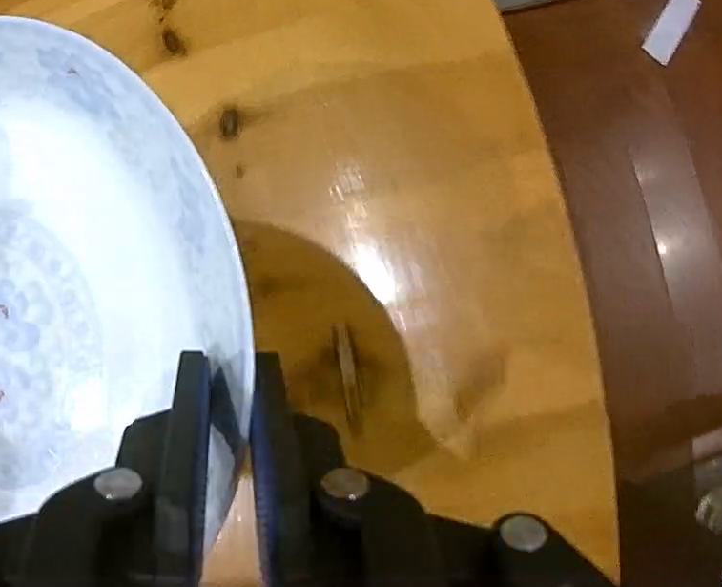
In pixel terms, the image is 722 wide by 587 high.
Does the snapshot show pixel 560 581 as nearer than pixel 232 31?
Yes

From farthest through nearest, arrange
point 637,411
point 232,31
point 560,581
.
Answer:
point 637,411 > point 232,31 > point 560,581

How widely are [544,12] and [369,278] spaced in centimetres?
90.9

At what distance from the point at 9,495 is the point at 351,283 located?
0.526 ft

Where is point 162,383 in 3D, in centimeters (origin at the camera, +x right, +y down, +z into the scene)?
(-4.6, 2.2, 13.3)

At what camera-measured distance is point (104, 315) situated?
0.137m

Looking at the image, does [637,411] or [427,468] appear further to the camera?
[637,411]

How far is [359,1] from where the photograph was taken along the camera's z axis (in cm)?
26.7

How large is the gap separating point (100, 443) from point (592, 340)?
190 millimetres

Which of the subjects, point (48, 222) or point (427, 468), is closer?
point (48, 222)

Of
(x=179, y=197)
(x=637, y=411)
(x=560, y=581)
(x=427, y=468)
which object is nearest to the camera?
(x=560, y=581)

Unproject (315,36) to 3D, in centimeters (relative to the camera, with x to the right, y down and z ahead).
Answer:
(-1.9, -12.6, 26.9)

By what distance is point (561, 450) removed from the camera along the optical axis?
0.229m

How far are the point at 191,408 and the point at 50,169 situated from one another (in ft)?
0.278

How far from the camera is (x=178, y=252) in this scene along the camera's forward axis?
0.127m

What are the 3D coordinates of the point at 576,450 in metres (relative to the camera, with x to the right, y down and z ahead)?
(0.092, 0.066, 0.228)

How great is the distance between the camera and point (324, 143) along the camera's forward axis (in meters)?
0.261

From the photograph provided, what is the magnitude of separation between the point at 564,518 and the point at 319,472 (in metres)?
0.178

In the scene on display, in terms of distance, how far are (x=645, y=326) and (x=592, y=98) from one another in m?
0.384

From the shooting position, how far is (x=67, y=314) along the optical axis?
138mm

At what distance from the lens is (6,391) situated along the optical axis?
14.0 centimetres

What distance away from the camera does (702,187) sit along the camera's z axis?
862mm

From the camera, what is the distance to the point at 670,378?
33.19 inches
